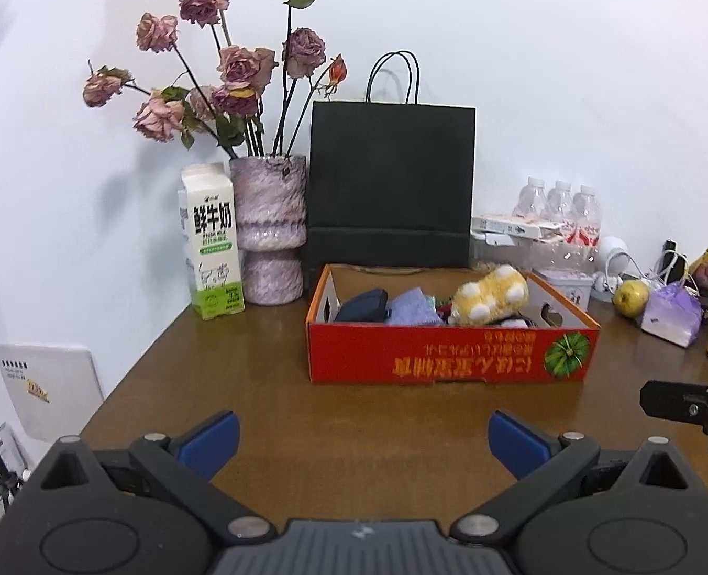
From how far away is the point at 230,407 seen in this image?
0.361 meters

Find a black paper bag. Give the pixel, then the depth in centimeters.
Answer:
(393, 183), 57.9 centimeters

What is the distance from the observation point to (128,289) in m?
0.735

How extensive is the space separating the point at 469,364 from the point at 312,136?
39.7 centimetres

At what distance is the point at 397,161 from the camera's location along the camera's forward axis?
1.867 feet

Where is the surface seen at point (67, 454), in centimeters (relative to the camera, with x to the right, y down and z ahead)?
(-7.1, 3.9, 7.0)

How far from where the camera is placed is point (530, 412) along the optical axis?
0.351m

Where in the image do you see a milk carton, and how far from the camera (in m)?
(212, 241), 0.549 m

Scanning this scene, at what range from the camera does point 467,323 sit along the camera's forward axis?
0.450 m

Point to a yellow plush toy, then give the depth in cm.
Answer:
(493, 296), 45.0 cm

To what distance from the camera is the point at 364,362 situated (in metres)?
0.393

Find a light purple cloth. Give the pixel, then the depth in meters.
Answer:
(411, 309), 0.470 meters

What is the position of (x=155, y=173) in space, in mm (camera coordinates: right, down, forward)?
(-384, -228, 667)

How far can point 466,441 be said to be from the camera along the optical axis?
0.315 meters

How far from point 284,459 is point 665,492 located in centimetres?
29.1

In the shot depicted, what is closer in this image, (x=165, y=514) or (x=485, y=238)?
(x=165, y=514)

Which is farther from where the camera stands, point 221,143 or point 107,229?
point 107,229

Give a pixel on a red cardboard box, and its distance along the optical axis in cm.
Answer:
(451, 356), 38.9 cm

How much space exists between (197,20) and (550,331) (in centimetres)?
55.9

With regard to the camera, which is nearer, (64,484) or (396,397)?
(64,484)

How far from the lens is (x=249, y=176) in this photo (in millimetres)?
555

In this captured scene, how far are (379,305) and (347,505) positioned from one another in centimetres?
26.6

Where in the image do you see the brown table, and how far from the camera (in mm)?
(273, 387), 400 mm
